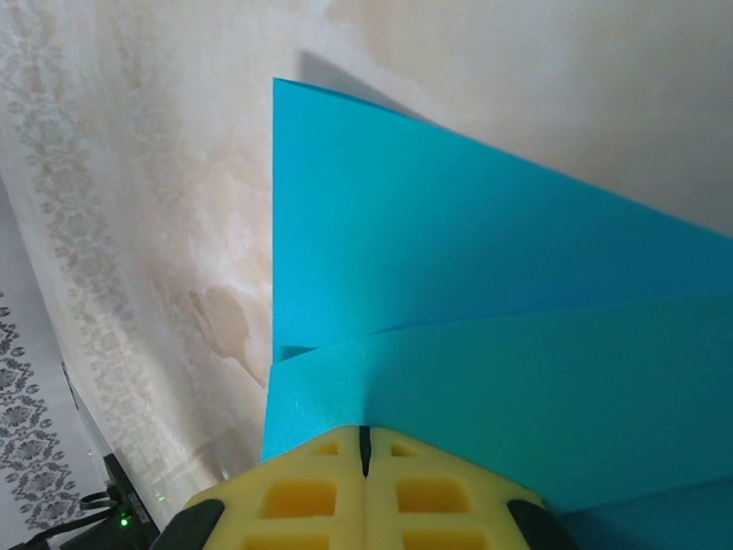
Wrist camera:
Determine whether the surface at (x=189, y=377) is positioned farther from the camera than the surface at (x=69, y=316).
no
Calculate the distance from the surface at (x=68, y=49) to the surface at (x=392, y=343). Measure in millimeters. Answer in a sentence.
Measured point to point, the surface at (x=68, y=49) and the surface at (x=392, y=343) are 182 mm apart.
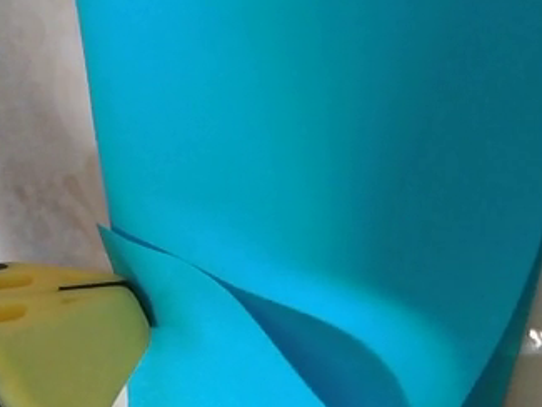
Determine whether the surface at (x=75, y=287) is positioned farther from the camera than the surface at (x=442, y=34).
yes
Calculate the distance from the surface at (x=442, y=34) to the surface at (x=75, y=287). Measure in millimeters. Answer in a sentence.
Measured point to point, the surface at (x=442, y=34) and the surface at (x=75, y=287) are 105 mm apart.
